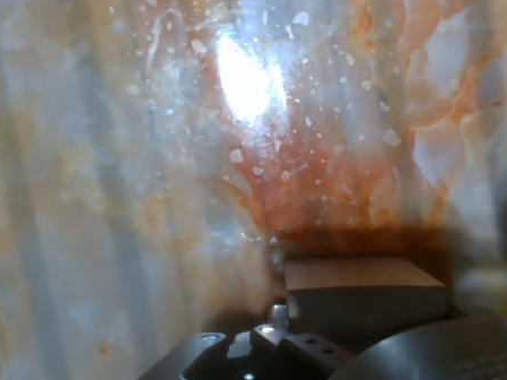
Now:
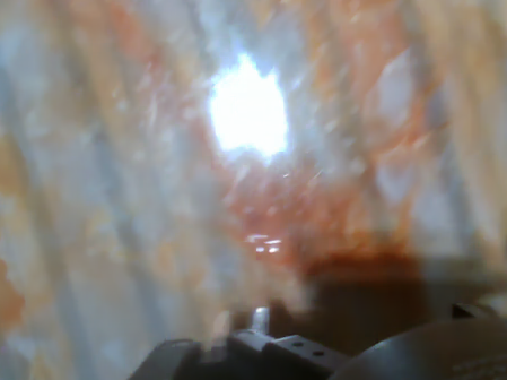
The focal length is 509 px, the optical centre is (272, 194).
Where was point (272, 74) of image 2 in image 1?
[304, 13]
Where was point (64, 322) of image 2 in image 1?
[25, 274]
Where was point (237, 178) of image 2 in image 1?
[248, 131]
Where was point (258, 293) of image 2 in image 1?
[259, 267]
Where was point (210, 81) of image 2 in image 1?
[230, 13]
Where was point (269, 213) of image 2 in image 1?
[282, 177]
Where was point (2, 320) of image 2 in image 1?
out of view
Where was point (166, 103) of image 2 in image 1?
[174, 30]
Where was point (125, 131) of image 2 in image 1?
[121, 58]
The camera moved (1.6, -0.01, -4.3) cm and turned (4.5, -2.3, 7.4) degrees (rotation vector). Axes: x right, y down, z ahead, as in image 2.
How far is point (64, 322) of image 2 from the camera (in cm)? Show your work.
Same point in image 1: (25, 274)
Lens distortion: small
With the camera's turn undone = (25, 274) rotated by (-4.5, 2.3, -7.4) degrees = (60, 344)
Disparity in y = 344 - 322 = 22 px
Pixels from centre = 344 - 194 = 150 px
Depth = (focal length · move down - pixels from centre · move ahead) / disparity = (509 · (-0.01) - 150 · (-4.3)) / 22 = (-5.09 - (-645)) / 22 = 639.91 / 22 = 29.1 cm
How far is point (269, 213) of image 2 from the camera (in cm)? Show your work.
Same point in image 1: (282, 177)
Lens distortion: small
With the camera's turn undone = (282, 177) rotated by (-4.5, 2.3, -7.4) degrees = (303, 214)
Disparity in x = 303 - 269 = 34 px
Pixels from centre = 303 - 272 = 31 px
Depth = (focal length · move right - pixels from centre · move ahead) / disparity = (509 · 1.6 - 31 · (-4.3)) / 34 = (814.4 - (-133.3)) / 34 = 947.7 / 34 = 27.9 cm
